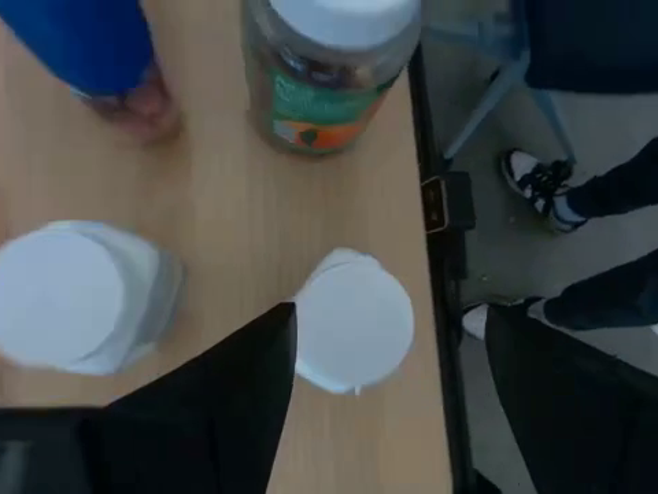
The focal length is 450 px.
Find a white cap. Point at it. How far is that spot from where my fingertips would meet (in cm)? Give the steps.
Where the fingertips would meet: at (399, 329), depth ≈ 11.0 cm
White cap: at (48, 283), depth ≈ 12.6 cm
Forward = object depth - fingertip depth = 12.6 - 11.0 = 1.6 cm
Right of the fingertips ≈ -9.9 cm
Down from the fingertips ≈ -1.0 cm
Distance = √(forward² + right² + down²) = √(1.6² + (-9.9)² + (-1.0)²) = 10.1 cm
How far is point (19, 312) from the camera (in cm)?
12.4
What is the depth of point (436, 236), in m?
0.367
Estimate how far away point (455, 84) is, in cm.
127.7
